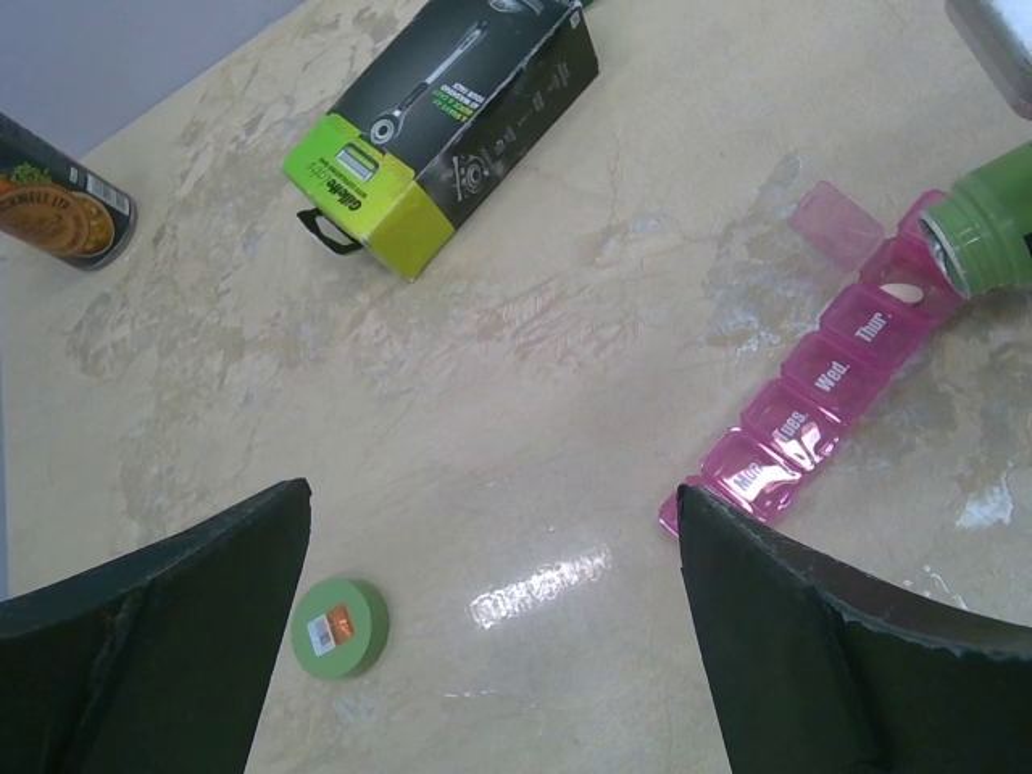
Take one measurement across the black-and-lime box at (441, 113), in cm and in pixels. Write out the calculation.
Real span ≈ 10.9 cm
Edge pixels: (378, 56), (507, 173)
Span in the image = √((507 - 378)² + (173 - 56)²) = 174 px
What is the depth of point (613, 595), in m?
0.298
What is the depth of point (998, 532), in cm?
25.6
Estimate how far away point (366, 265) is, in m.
0.409
